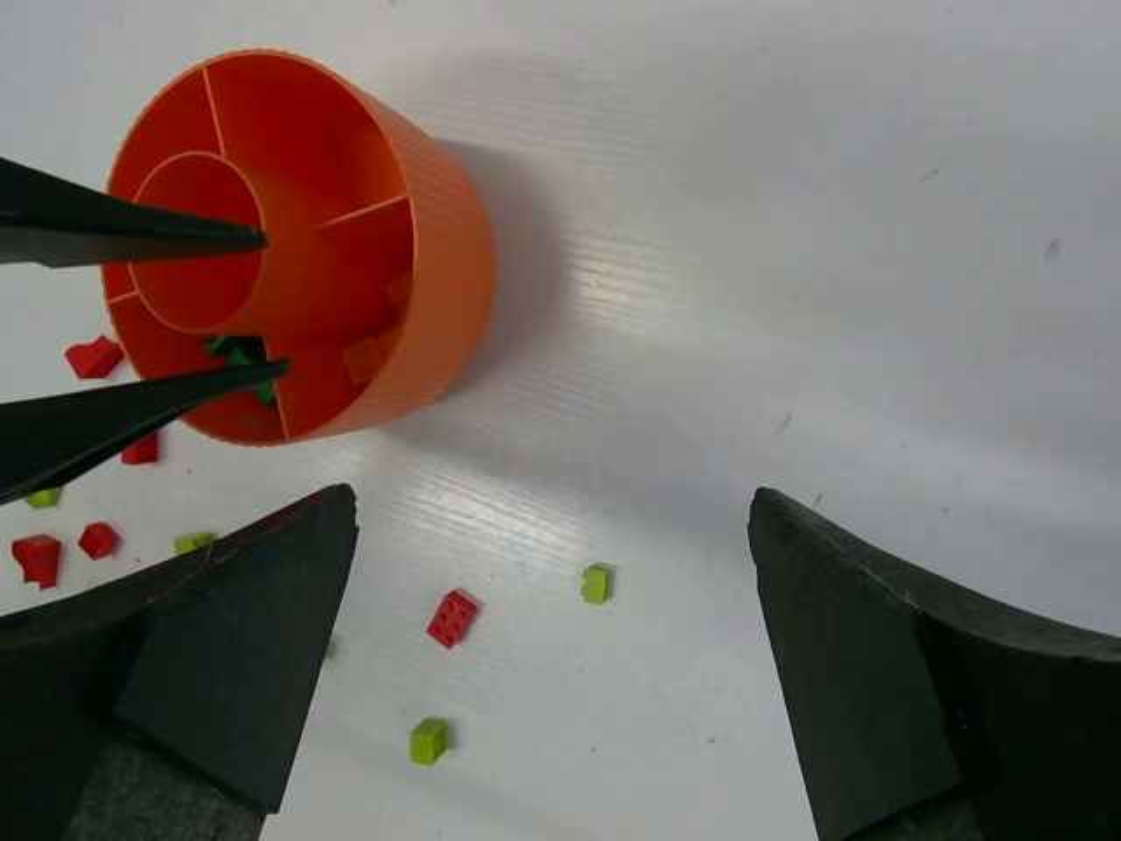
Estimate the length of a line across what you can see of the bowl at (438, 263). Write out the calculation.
Real span ≈ 16.3 cm
Edge pixels: (116, 157), (460, 374)
Span in pixels = √((460 - 116)² + (374 - 157)²) = 407 px
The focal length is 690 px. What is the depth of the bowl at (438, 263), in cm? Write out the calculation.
Depth = focal length · real span / span in pixels = 690 · 16.3 / 407 = 27.6 cm
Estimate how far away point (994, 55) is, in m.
0.265
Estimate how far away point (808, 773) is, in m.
0.112
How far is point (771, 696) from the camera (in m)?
0.310
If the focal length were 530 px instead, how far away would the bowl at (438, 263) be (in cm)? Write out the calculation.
Depth = focal length · real span / span in pixels = 530 · 16.3 / 407 = 21.2 cm
